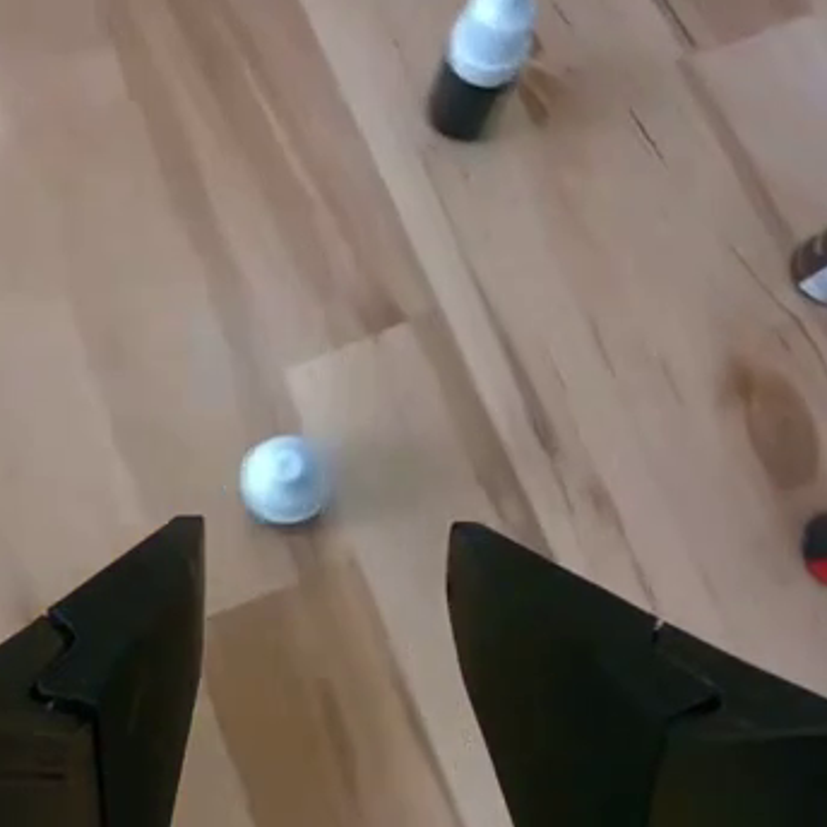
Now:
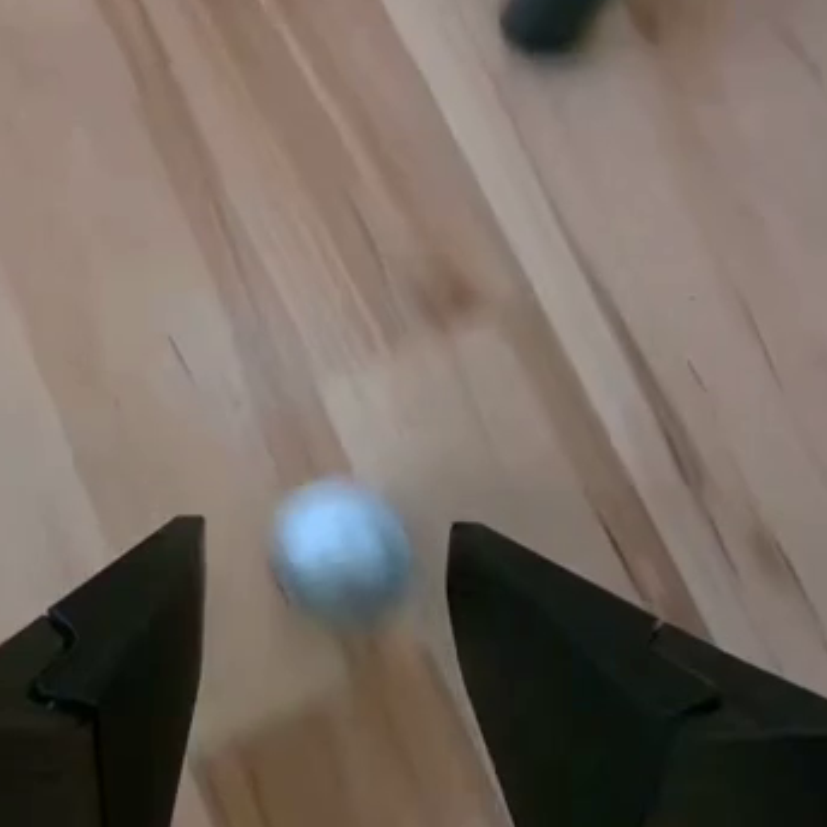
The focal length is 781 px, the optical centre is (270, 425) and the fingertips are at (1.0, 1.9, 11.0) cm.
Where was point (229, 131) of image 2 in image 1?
[226, 187]
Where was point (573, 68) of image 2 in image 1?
[479, 147]
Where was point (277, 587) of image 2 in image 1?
[247, 511]
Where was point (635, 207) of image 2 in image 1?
[519, 250]
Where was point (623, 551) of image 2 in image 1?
[493, 494]
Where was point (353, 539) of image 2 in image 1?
[303, 478]
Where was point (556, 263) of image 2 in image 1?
[459, 289]
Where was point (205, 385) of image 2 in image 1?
[204, 374]
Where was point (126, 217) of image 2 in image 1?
[150, 250]
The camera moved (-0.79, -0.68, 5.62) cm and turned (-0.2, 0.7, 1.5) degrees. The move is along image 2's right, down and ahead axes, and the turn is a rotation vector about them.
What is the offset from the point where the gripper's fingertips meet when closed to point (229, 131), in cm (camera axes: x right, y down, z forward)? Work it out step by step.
Same point in image 1: (226, 187)
Lens distortion: small
Without the rotation = (226, 187) rotated by (0.2, -0.7, -1.5) degrees = (210, 185)
Disparity in y = 185 − 131 = 54 px
Pixels from centre = 185 − 425 = -240 px
Depth = (focal length × move down − pixels from centre × move ahead) / disparity = (781 × (-0.68) − (-240) × 5.62) / 54 = (-531.08 − (-1348.8)) / 54 = 817.72 / 54 = 15.1 cm
Right of the camera = (x − centre x) × depth / focal length = (229 − 270) × 15.1 / 781 = -0.8 cm
Down from the camera = (y − centre y) × depth / focal length = (131 − 425) × 15.1 / 781 = -5.7 cm
From the fingertips = (right, down, depth) − fingertips = (-0.8, -5.7, 15.1) − (1.0, 1.9, 11.0) = (-1.8, -7.6, 4.1) cm
Would the fingertips close on that exact spot? no
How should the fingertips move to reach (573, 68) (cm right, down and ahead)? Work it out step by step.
Same point in image 1: (479, 147)
Lens distortion: small
Without the rotation = (479, 147) rotated by (0.2, -0.7, -1.5) degrees = (462, 140)
Disparity in x = 462 − 573 = -111 px
Pixels from centre = 462 − 270 = 192 px
Depth = (focal length × move right − pixels from centre × move ahead) / disparity = (781 × (-0.79) − 192 × 5.62) / (-111) = (-616.99 − 1079.04) / (-111) = -1696.03 / (-111) = 15.3 cm
Right of the camera = (x − centre x) × depth / focal length = (573 − 270) × 15.3 / 781 = 5.9 cm
Down from the camera = (y − centre y) × depth / focal length = (68 − 425) × 15.3 / 781 = -7.0 cm
From the fingertips = (right, down, depth) − fingertips = (5.9, -7.0, 15.3) − (1.0, 1.9, 11.0) = (4.9, -8.9, 4.3) cm
Would the fingertips close on that exact spot? no
